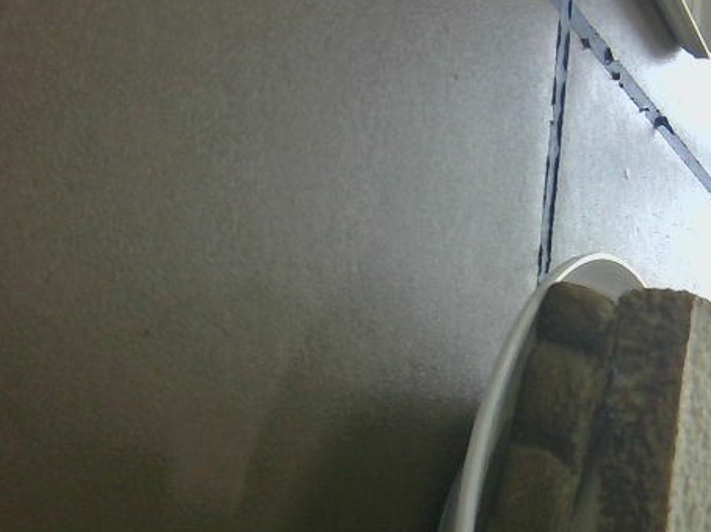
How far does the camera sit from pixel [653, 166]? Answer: 0.348 m
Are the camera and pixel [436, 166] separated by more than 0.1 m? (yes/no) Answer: yes
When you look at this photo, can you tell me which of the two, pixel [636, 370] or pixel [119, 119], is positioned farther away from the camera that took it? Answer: pixel [636, 370]
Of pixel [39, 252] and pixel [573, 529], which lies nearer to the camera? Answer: pixel [39, 252]
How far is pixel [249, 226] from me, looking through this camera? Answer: 0.143 m
